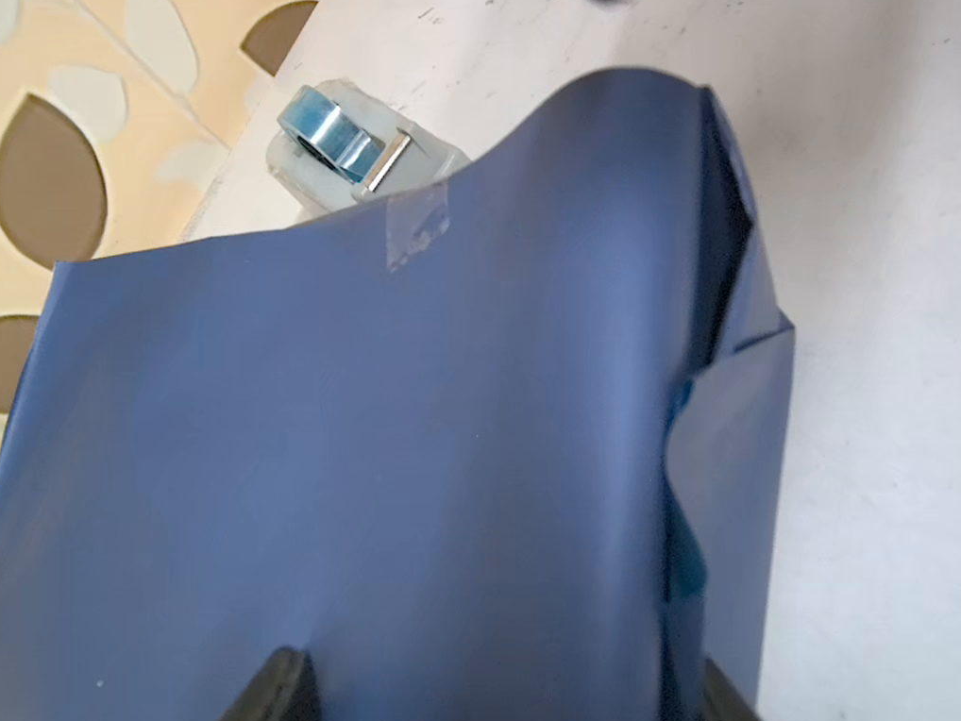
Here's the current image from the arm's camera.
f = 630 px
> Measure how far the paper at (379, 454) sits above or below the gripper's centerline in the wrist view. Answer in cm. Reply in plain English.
Measured in the wrist cam image, the paper at (379, 454)'s vertical distance from the end effector's aim line is 1.7 centimeters up.
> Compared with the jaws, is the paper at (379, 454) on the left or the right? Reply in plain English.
In this image, the paper at (379, 454) sits on the gripper's left.
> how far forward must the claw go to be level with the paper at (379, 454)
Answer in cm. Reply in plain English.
To be level with the paper at (379, 454), the gripper must still advance 3.2 centimeters.
